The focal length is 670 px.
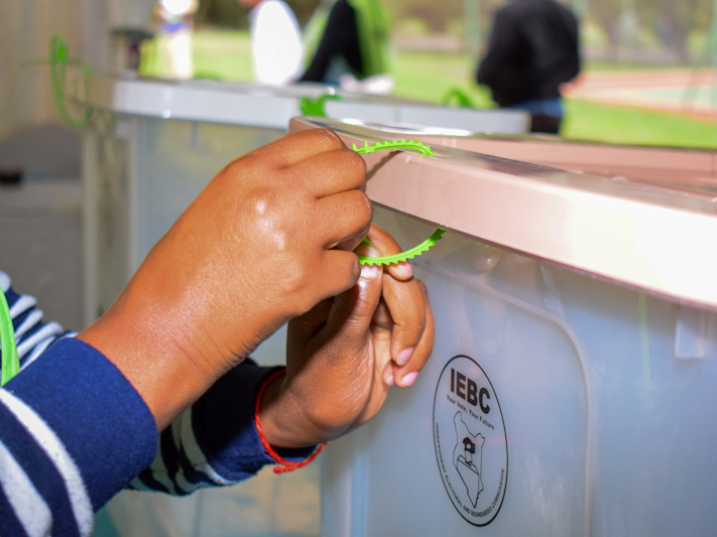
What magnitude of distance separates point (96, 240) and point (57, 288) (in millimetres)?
422

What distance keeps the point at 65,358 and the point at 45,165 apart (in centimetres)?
171

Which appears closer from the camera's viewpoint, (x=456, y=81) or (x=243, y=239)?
(x=243, y=239)

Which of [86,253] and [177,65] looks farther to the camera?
[177,65]

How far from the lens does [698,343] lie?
9.6 inches

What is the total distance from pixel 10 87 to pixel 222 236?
1.75m

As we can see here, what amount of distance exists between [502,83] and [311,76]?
1.93ft

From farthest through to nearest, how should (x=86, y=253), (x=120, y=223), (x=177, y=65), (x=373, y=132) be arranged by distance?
1. (x=177, y=65)
2. (x=86, y=253)
3. (x=120, y=223)
4. (x=373, y=132)

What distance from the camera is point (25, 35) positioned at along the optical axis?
5.67 feet

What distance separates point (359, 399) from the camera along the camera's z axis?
40 cm

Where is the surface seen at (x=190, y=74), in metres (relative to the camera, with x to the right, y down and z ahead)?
(-0.85, -0.99, 3.44)

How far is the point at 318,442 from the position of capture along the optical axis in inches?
17.1

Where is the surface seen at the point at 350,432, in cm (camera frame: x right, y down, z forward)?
(-1, 12, 48)

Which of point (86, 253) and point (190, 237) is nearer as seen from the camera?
point (190, 237)

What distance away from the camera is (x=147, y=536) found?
0.85 meters

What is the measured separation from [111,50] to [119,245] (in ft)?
3.61

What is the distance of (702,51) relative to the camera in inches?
178

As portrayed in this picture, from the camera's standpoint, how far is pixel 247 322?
0.28 m

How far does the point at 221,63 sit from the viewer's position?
21.5 feet

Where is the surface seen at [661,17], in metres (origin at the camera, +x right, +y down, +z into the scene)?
(2.21, -1.83, 4.87)

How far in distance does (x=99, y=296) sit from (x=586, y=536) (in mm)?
874

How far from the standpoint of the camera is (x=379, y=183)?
14.4 inches

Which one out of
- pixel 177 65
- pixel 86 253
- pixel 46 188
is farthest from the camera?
pixel 177 65
